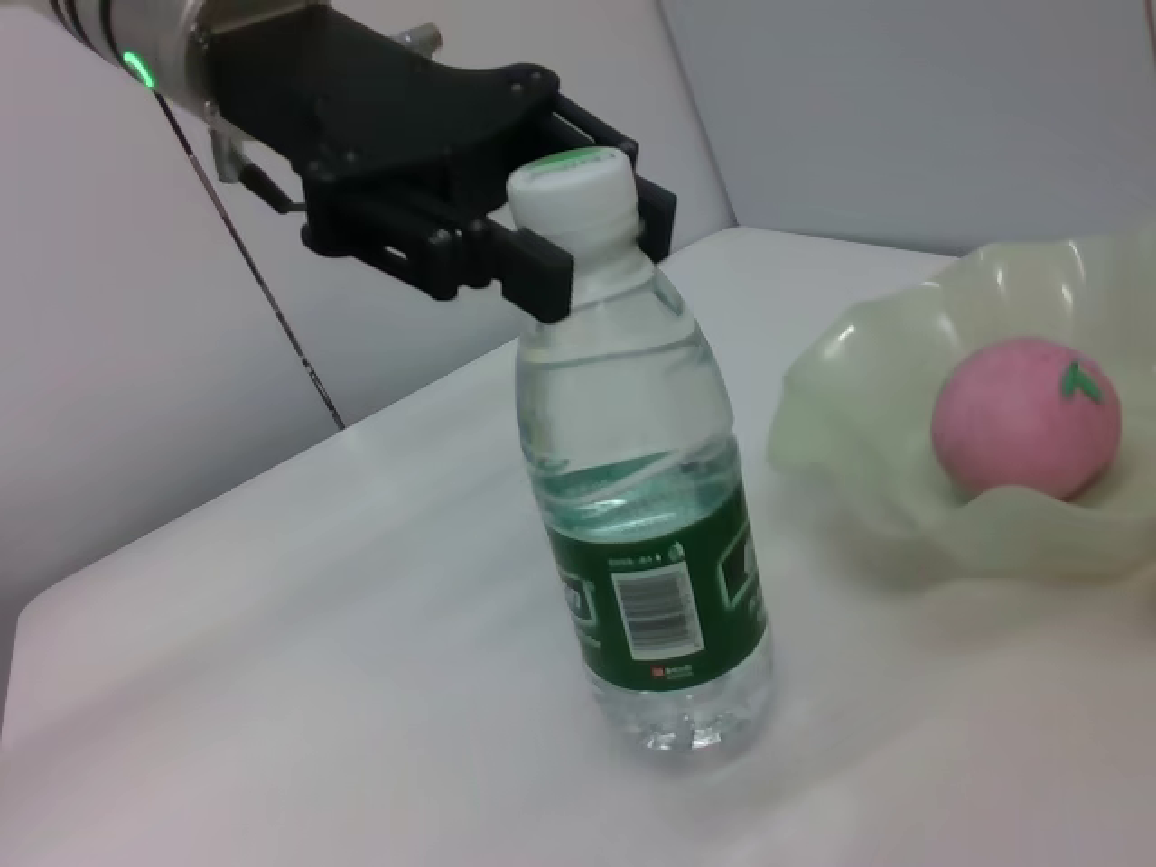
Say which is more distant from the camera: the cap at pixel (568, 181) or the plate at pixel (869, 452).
The plate
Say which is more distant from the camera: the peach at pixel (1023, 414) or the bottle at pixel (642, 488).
The peach
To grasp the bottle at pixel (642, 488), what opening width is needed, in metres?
Around 0.060 metres
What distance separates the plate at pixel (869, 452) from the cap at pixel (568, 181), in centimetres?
Around 22.7 centimetres
